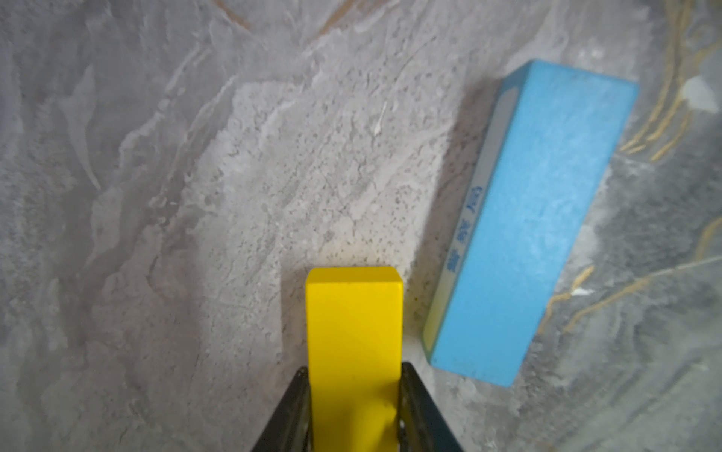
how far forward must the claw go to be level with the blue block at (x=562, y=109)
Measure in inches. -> Estimated 0.4 inches.
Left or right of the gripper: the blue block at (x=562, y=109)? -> That's right.
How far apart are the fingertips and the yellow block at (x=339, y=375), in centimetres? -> 1.9 centimetres, roughly.
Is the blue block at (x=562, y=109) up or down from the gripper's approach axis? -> Go up.
